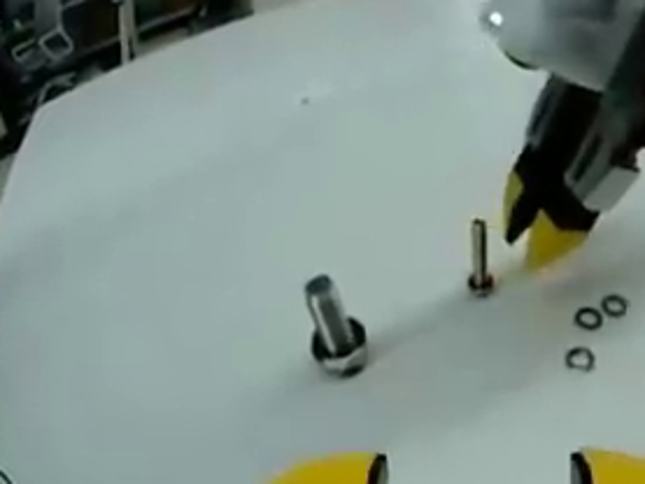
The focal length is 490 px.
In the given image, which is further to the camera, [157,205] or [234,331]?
[157,205]

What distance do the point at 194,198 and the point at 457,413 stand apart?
1.139 ft

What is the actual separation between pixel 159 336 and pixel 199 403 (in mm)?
78

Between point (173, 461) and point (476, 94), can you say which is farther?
point (476, 94)

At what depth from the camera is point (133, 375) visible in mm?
345

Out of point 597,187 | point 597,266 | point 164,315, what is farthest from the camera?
point 164,315

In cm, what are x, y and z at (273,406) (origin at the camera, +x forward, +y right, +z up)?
(30.0, -3.5, -10.1)

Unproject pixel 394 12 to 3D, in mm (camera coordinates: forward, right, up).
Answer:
(883, 119, 446)

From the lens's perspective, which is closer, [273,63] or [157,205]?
[157,205]

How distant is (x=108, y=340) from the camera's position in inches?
14.94

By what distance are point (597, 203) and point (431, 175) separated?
21.7 cm

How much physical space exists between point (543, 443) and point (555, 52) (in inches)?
7.98

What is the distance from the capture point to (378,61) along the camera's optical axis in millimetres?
683

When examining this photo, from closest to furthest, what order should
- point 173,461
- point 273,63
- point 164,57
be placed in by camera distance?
point 173,461 < point 273,63 < point 164,57

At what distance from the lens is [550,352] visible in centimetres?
27.4

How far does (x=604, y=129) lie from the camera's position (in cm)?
21.1

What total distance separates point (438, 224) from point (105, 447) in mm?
309

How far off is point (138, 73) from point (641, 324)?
39.14 inches

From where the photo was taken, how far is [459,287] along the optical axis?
333mm

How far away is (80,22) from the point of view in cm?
403.1

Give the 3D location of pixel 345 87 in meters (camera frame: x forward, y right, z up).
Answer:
(0.630, 0.024, 0.203)

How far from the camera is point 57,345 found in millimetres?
390

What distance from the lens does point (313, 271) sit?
381 mm
